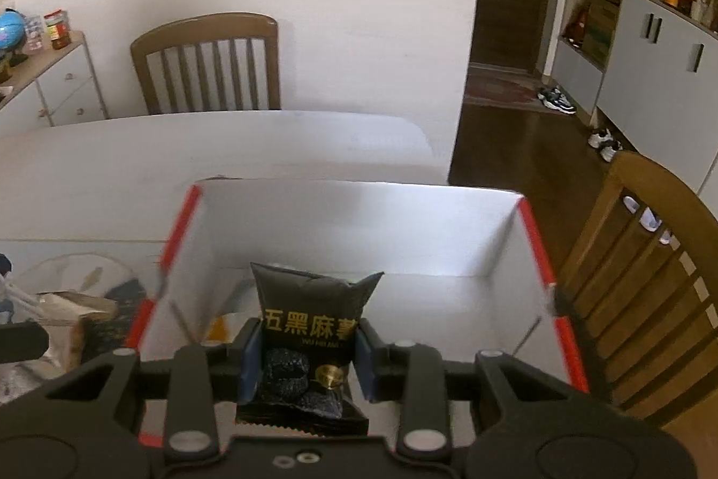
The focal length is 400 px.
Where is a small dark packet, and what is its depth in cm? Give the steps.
Location: (310, 313)
Edges: (301, 430), (315, 274)
Span in pixels = sqrt((315 - 301)**2 + (430 - 274)**2) = 157 px
Real span ~ 5.0 cm
Distance = focal length * real span / span in pixels = 400 * 5.0 / 157 = 12.7 cm
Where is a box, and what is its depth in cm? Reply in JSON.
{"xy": [467, 282], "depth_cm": 33.2}
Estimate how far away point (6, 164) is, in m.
0.58
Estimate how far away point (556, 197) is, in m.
1.50
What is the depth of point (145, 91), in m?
1.09
